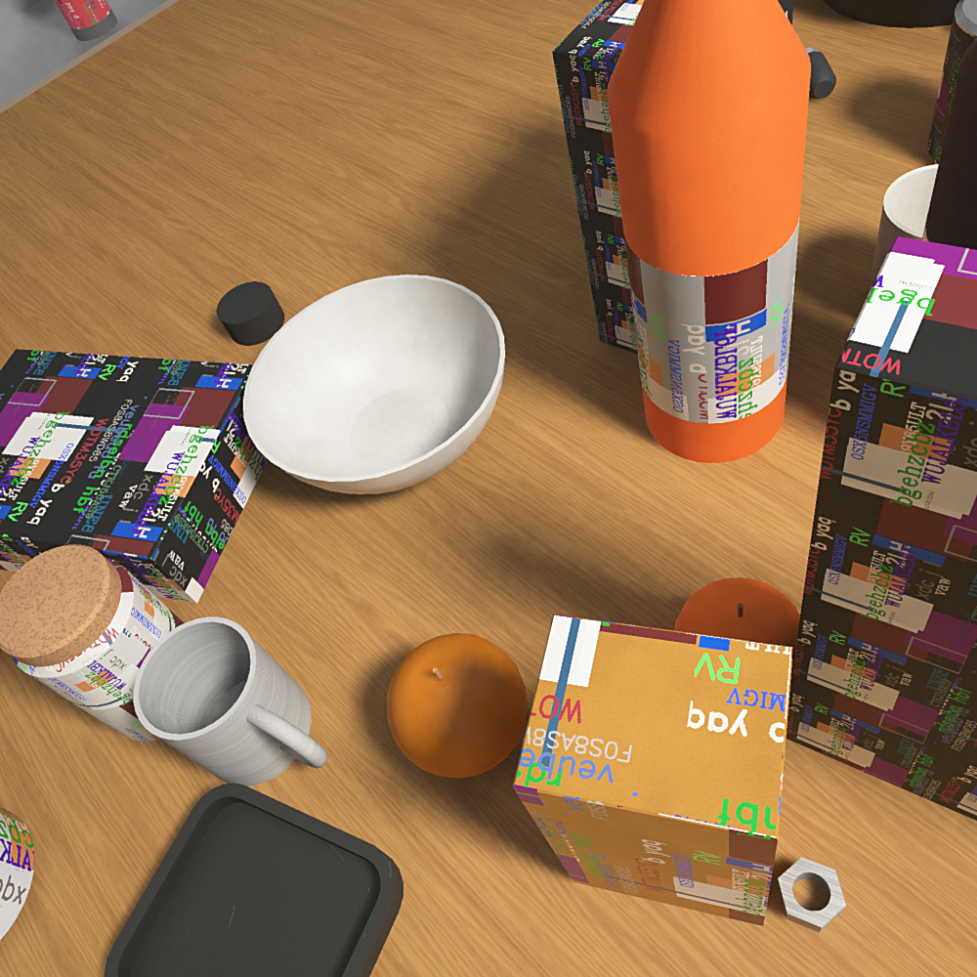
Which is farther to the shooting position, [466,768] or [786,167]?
[466,768]

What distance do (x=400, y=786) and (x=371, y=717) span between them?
4.5 cm

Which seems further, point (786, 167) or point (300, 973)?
point (300, 973)

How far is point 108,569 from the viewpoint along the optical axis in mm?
461

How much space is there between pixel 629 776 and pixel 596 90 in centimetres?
34.7

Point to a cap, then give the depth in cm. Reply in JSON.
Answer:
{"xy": [250, 313], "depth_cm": 70.3}

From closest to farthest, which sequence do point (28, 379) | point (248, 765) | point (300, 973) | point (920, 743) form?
point (920, 743)
point (300, 973)
point (248, 765)
point (28, 379)

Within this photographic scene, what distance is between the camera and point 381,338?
2.140ft

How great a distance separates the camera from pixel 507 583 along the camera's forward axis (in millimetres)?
542

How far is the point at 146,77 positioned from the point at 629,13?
0.760m

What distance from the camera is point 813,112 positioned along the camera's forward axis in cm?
73.3

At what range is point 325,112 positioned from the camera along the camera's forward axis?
2.946ft

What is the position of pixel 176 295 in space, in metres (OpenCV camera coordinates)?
(-0.272, -0.168, 0.779)

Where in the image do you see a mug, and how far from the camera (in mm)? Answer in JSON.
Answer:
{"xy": [208, 687], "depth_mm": 523}

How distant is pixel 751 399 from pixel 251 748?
1.106ft

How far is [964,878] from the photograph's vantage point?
1.324ft

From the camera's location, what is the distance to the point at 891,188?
546mm

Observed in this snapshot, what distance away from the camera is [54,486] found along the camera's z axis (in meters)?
0.591

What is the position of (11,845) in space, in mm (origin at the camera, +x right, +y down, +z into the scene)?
(-259, 194, 486)
